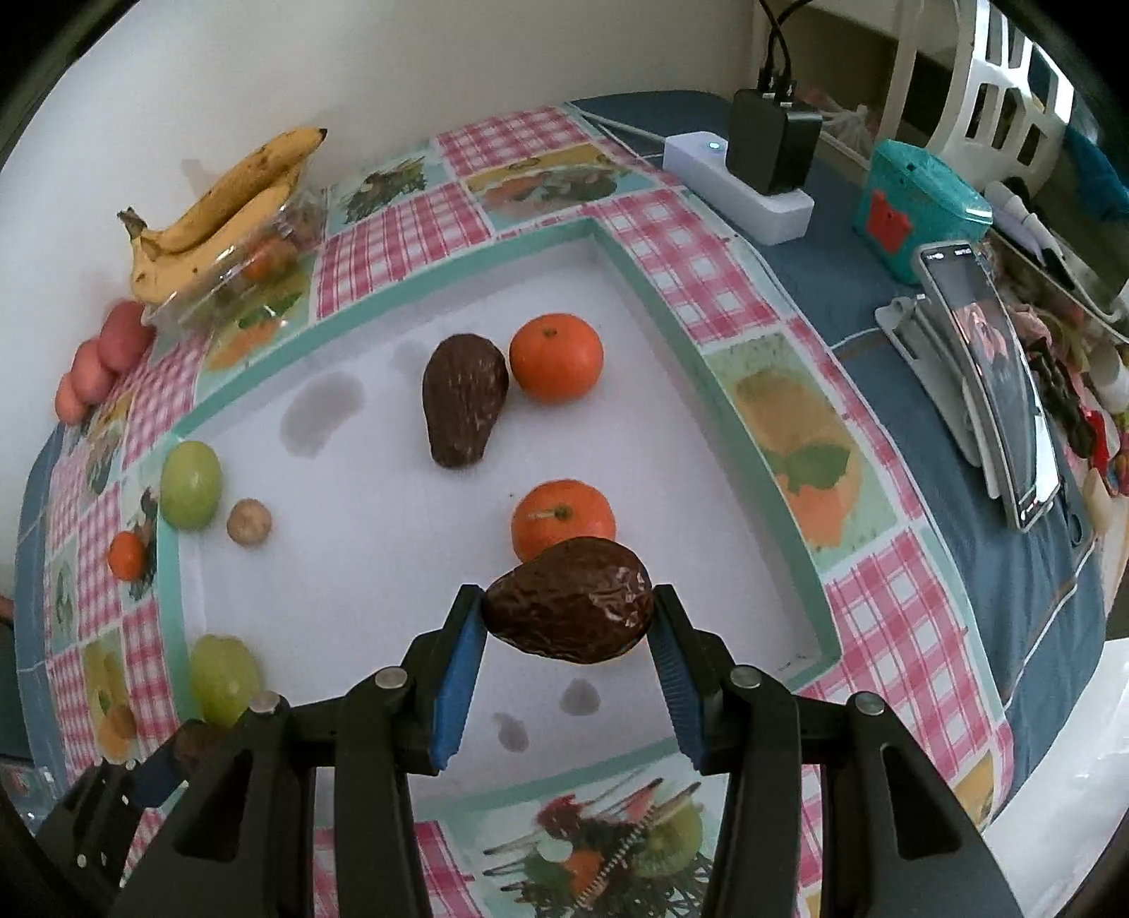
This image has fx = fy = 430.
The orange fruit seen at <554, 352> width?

Close to 3.8 centimeters.

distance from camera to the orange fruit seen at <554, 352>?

Somewhere near 16.3 centimeters.

